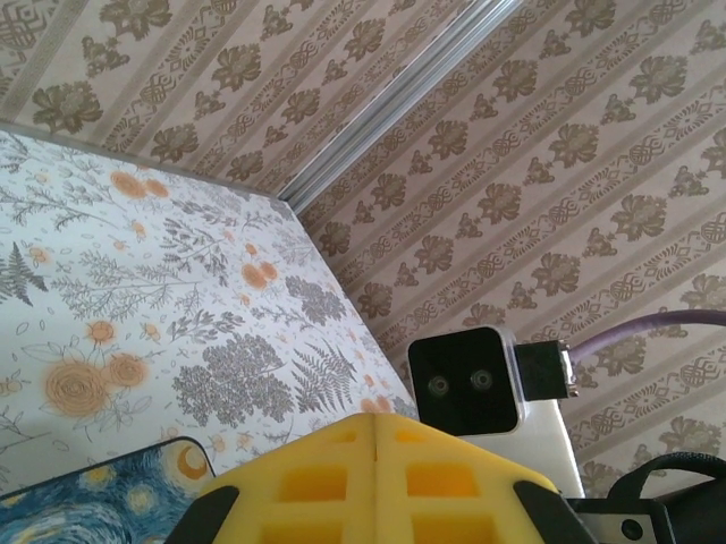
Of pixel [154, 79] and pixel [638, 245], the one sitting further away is pixel [638, 245].
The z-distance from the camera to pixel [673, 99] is 60.4 centimetres.
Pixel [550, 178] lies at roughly 67.1 centimetres from the camera.
